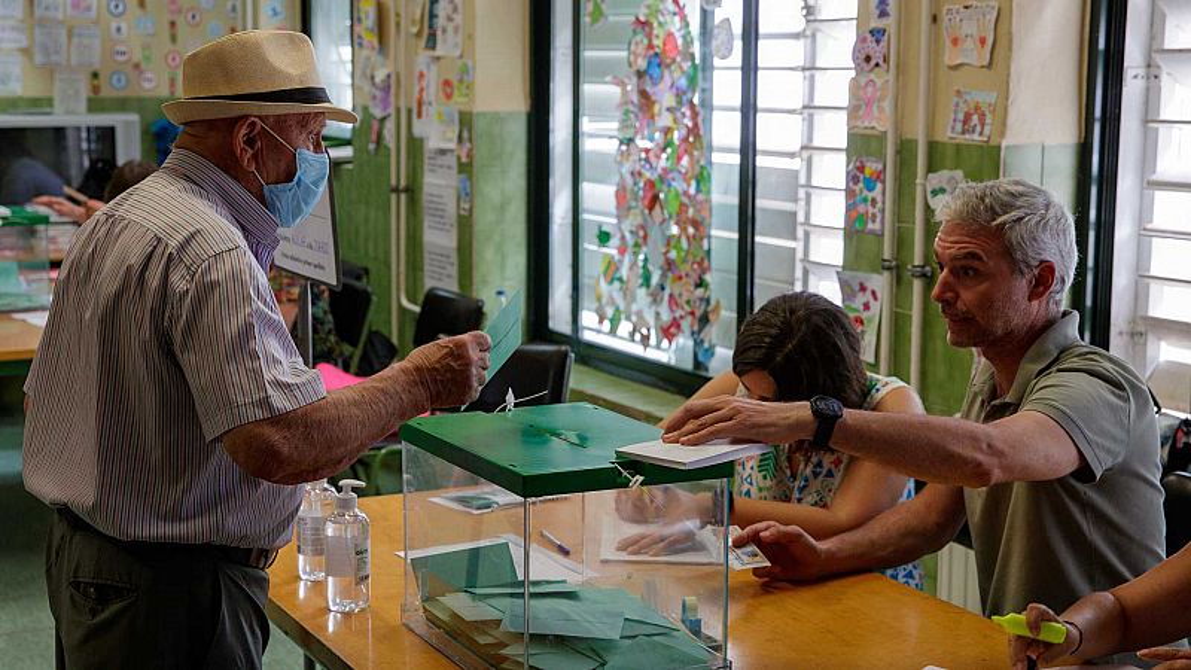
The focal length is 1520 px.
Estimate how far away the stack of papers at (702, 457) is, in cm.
206.8
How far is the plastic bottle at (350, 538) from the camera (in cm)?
250.4
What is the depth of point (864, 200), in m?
3.863
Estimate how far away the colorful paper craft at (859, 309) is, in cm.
389.4
